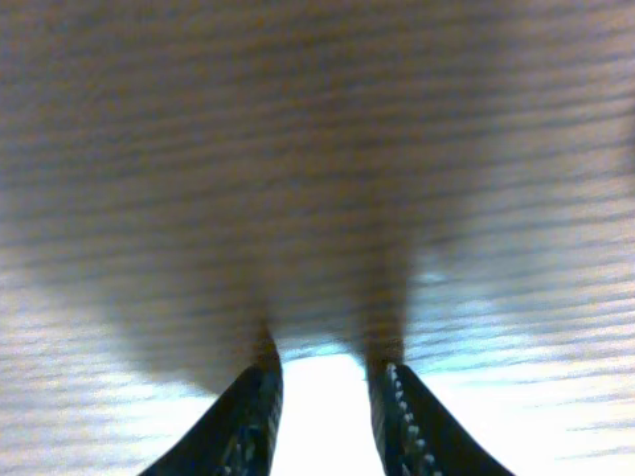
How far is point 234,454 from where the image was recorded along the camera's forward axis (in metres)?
0.07

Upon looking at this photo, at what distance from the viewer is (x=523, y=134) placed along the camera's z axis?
0.08 m

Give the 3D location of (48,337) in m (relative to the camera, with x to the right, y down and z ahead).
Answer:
(-0.056, 0.021, 0.090)

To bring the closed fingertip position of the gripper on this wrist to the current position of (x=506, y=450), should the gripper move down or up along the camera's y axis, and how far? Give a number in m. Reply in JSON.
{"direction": "down", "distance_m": 0.018}

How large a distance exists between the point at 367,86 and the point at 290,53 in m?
0.01

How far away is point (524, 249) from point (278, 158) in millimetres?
51

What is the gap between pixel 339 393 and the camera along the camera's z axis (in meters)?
0.10

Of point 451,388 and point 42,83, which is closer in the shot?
point 42,83

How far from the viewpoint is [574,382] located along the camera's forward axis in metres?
0.10

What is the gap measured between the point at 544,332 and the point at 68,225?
9.9 centimetres

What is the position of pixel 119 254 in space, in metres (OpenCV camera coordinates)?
(-0.038, 0.003, 0.084)

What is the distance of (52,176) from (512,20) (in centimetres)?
8.5

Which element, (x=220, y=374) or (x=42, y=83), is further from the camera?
(x=220, y=374)

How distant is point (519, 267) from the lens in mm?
86

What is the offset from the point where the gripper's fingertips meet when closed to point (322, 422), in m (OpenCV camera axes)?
(0.000, 0.009, 0.003)

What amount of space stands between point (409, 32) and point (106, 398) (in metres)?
0.10

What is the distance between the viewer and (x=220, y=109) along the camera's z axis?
0.07 metres

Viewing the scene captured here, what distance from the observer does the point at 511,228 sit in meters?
0.08

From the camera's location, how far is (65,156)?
7.7 cm

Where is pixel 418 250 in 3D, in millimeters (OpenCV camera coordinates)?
(20, 2, 84)

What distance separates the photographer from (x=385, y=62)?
0.237 ft

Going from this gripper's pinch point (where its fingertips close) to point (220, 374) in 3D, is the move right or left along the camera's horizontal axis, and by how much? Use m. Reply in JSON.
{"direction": "left", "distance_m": 0.022}

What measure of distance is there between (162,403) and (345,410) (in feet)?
0.14

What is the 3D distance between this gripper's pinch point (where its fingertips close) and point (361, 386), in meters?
0.009
